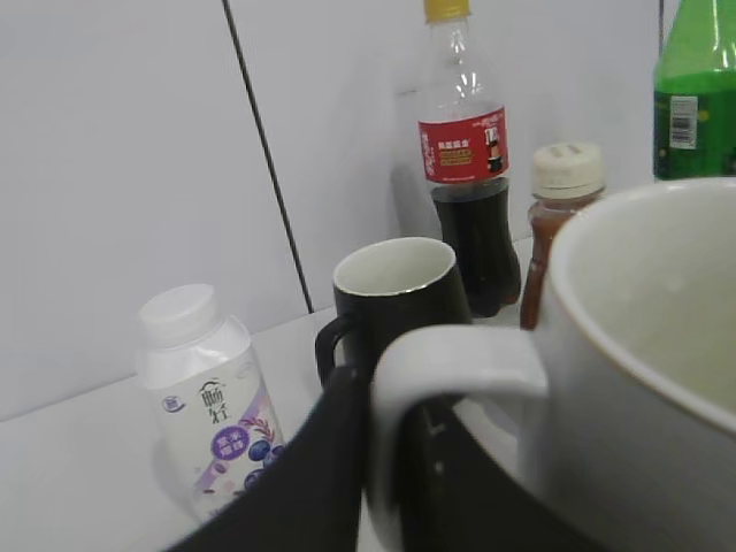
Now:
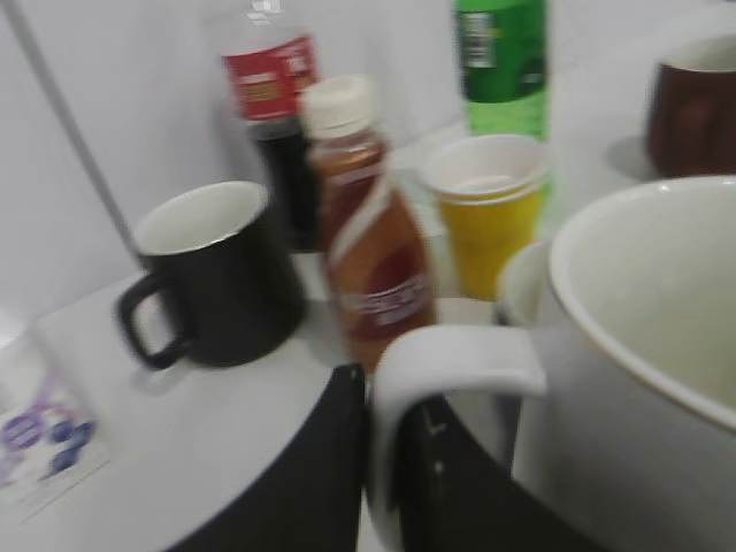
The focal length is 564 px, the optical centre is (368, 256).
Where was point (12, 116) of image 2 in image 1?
[232, 167]
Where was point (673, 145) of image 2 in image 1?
out of view
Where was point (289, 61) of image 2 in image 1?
[486, 131]
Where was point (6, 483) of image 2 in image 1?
[207, 491]
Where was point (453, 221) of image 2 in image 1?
hidden
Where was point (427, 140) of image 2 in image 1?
hidden
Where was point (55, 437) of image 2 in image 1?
[254, 454]
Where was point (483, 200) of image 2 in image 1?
hidden
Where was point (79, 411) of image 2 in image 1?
[276, 433]
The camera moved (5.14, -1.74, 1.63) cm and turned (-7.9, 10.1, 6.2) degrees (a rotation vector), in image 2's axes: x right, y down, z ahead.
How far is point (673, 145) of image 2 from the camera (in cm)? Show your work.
In image 1: out of view, so can't triangulate
Depth ~ 38.8 cm
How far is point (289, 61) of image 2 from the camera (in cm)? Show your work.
In image 1: (486, 131)
Lens distortion: small
Without the rotation = (486, 131) rotated by (7.9, -10.1, -6.2) degrees = (369, 42)
Shift in x = 369 - 289 = 80 px
Pixels from centre = 369 - 368 = 1 px
Depth = (focal length * move right - pixels from centre * move ahead) / shift = (564 * 5.14 - 1 * 1.63) / 80 = (2898.96 - 1.63) / 80 = 2897.33 / 80 = 36.2 cm
